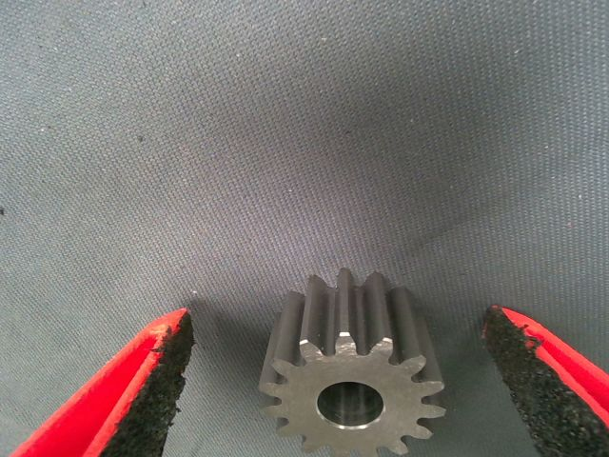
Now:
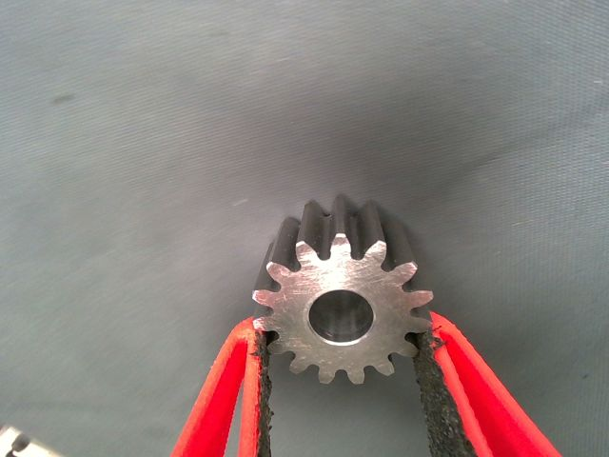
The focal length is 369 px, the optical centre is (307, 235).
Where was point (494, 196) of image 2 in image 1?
[457, 264]
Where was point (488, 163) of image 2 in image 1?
[446, 233]
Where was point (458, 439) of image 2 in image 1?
on the gripper
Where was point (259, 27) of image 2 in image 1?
[184, 127]
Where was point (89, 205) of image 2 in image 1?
[52, 305]
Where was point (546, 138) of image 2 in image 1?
[504, 204]
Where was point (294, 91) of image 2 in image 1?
[231, 185]
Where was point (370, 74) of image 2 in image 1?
[307, 161]
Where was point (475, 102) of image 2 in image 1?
[422, 176]
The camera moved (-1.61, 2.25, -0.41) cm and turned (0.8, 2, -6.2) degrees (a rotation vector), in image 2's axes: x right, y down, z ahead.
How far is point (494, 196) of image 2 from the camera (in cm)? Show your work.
Same point in image 1: (457, 264)
Lens distortion: small
Without the rotation = (457, 264) rotated by (-0.8, -2, 6.2) degrees = (438, 284)
Parallax in y = 284 - 196 = 88 px
Pixels from centre = 284 - 235 = 49 px
Depth = (focal length * move down - pixels from centre * move ahead) / parallax = (369 * 2.25 - 49 * (-0.41)) / 88 = (830.25 - (-20.09)) / 88 = 850.34 / 88 = 9.7 cm
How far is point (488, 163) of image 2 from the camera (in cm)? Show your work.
Same point in image 1: (446, 233)
Lens distortion: small
Without the rotation = (446, 233) rotated by (-0.8, -2, 6.2) degrees = (431, 252)
Parallax in y = 252 - 163 = 89 px
Pixels from centre = 252 - 235 = 17 px
Depth = (focal length * move down - pixels from centre * move ahead) / parallax = (369 * 2.25 - 17 * (-0.41)) / 89 = (830.25 - (-6.97)) / 89 = 837.22 / 89 = 9.4 cm
